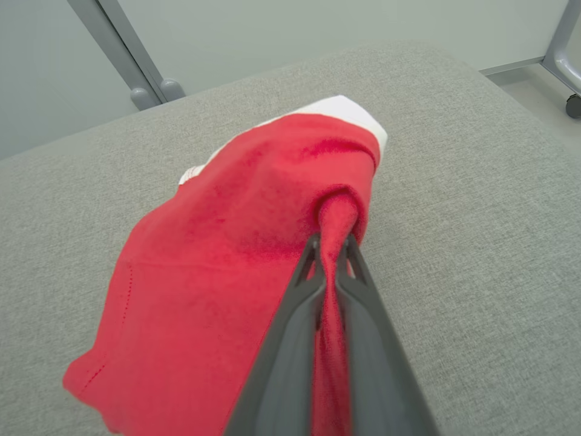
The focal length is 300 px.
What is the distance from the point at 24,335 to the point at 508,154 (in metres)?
0.37

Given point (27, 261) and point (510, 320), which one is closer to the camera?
point (510, 320)

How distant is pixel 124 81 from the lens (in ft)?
2.10

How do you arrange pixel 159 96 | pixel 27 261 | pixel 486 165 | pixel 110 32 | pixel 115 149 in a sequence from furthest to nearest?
pixel 159 96 → pixel 110 32 → pixel 115 149 → pixel 27 261 → pixel 486 165

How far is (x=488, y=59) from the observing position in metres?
0.73

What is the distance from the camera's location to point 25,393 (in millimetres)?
188

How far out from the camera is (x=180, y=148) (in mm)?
292

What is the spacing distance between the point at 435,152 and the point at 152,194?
9.28 inches

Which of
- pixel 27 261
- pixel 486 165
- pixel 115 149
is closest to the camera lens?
pixel 486 165

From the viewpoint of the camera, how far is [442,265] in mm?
180

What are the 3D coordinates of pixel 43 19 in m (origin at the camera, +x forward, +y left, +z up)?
(0.527, 0.425, 0.343)

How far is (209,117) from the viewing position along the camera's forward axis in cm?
31.5

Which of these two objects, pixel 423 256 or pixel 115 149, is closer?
pixel 423 256

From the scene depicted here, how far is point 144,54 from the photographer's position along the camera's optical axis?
605 millimetres

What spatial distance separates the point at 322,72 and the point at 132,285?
282 mm

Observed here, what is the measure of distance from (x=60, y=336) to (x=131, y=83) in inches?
23.55

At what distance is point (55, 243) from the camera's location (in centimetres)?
25.0

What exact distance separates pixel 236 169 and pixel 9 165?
355mm

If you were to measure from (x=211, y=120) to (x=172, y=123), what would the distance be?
46 mm

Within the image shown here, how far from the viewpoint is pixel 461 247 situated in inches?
7.26

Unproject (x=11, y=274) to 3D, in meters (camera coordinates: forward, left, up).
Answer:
(0.242, 0.215, -0.043)

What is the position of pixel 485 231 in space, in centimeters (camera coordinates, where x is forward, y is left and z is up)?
(18.7, -13.0, -0.9)

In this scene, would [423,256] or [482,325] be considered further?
[423,256]
